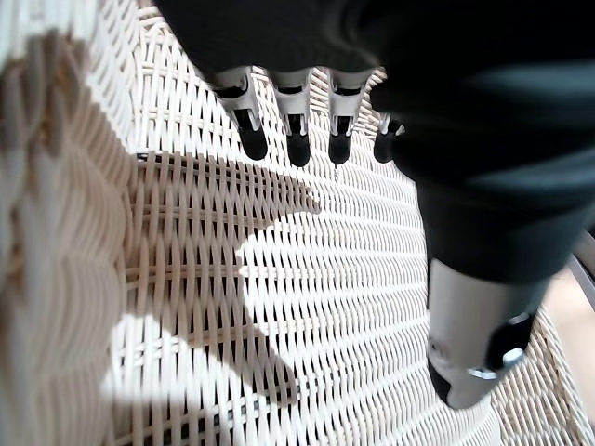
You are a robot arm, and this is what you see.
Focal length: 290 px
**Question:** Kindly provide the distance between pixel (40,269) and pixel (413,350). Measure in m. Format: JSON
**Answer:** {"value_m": 0.217}

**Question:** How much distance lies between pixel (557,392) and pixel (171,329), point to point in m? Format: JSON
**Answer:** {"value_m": 0.319}

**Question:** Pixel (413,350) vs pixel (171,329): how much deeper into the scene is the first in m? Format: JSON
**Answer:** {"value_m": 0.099}

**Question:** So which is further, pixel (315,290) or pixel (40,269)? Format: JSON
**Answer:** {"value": "pixel (315,290)"}

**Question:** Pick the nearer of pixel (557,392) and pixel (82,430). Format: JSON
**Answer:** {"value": "pixel (82,430)"}

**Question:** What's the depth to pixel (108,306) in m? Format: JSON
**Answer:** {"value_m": 0.095}

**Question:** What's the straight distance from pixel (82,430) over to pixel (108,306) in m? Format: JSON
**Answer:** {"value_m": 0.035}

